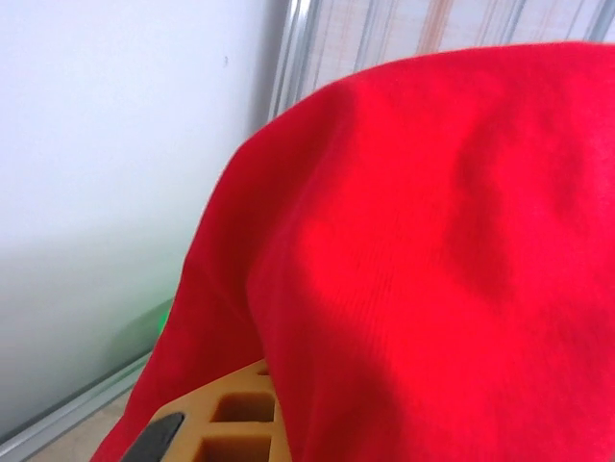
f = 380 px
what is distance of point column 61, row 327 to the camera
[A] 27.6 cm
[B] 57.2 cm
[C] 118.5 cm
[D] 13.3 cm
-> B
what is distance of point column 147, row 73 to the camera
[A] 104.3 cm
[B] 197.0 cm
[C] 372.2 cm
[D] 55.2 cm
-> D
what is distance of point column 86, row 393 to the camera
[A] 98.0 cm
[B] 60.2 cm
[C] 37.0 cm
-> B
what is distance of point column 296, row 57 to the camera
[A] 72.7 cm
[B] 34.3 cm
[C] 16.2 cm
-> A
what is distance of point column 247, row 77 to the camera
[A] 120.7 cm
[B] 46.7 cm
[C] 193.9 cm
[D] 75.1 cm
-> D
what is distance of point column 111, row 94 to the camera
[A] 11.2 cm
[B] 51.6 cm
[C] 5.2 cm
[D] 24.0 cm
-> B
